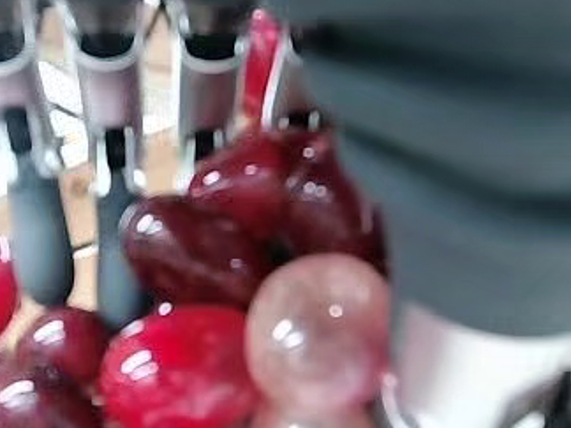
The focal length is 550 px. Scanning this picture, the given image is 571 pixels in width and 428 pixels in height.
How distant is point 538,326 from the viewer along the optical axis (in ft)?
0.236

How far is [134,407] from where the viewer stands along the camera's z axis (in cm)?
9.4

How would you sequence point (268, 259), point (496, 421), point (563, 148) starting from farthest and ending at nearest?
point (268, 259), point (496, 421), point (563, 148)

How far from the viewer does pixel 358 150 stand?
7.0 cm

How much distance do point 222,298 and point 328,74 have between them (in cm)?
5.9

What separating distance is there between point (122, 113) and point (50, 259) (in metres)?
0.040

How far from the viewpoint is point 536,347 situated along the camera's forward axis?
7.5cm

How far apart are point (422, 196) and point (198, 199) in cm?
6.5

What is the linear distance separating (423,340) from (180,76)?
0.094 metres

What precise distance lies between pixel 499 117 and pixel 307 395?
0.052m

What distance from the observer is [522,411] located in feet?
0.275

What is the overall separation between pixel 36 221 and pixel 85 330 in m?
0.031

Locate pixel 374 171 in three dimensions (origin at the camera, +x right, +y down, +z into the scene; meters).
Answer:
(0.010, -0.005, 0.070)

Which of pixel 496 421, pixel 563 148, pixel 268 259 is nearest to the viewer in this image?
pixel 563 148

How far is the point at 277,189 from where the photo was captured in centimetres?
11.9

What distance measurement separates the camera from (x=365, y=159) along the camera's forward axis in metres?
0.070

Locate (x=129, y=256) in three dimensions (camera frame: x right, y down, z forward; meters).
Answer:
(-0.034, 0.009, 0.118)

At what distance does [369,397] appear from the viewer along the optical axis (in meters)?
0.092

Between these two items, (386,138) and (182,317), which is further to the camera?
(182,317)

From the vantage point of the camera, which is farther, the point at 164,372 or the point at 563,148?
the point at 164,372

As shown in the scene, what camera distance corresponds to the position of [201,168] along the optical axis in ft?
0.420

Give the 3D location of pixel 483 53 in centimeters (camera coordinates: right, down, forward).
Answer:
(1.7, -1.4, 5.7)
